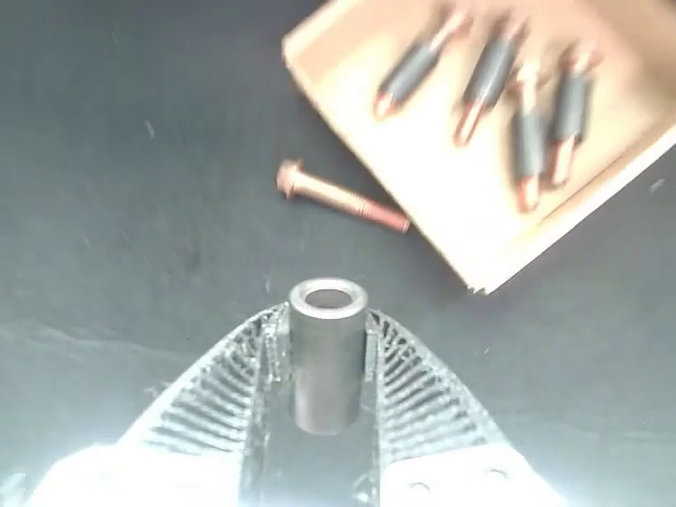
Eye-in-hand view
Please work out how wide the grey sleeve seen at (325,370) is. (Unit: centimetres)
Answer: roughly 1.9 cm
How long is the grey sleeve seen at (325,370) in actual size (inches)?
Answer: roughly 1.7 in
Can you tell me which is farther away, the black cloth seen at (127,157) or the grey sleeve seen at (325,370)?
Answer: the black cloth
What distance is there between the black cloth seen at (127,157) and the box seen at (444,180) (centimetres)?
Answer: roughly 18.2 cm
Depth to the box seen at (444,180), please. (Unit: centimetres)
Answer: roughly 25.6 cm
